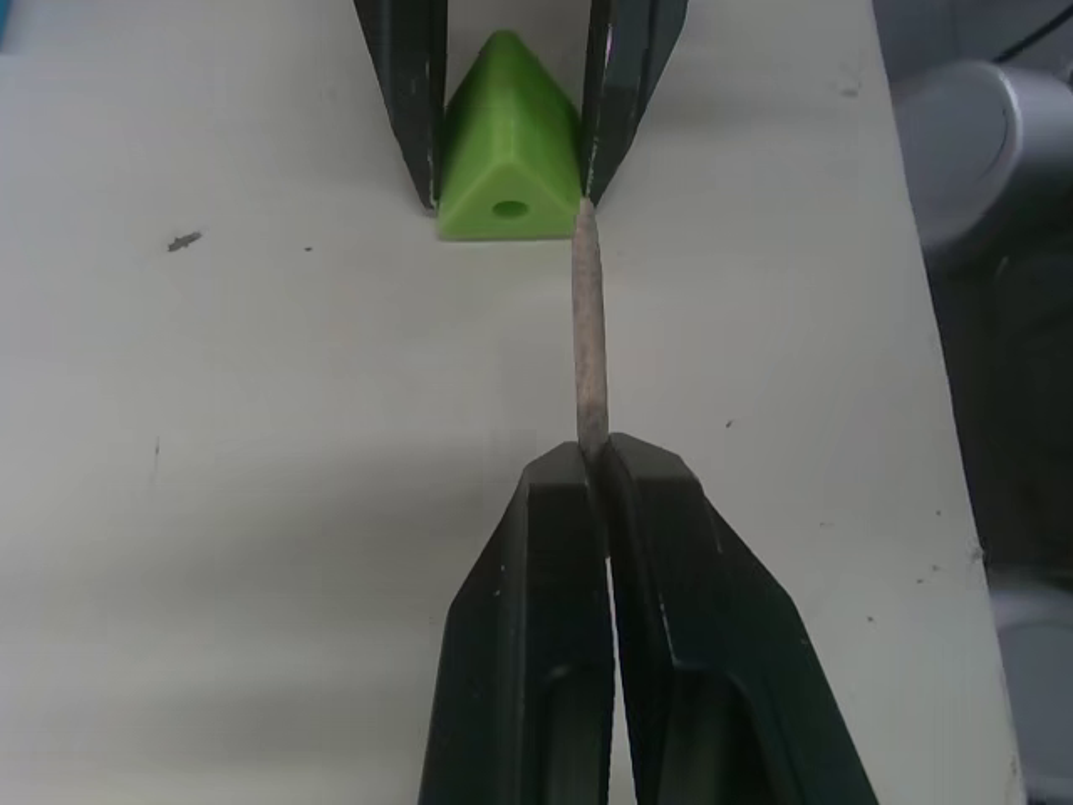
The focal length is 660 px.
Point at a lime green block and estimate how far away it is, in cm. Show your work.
Location: (512, 176)
Edge pixels: (508, 32), (508, 238)
Size in the image = 238 - 32 = 206 px
True size ~ 3.9 cm
Distance = focal length * true size / size in the image = 660 * 3.9 / 206 = 12.5 cm
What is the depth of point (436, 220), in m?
0.141
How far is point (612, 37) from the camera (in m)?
0.119
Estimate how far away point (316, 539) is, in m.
0.127
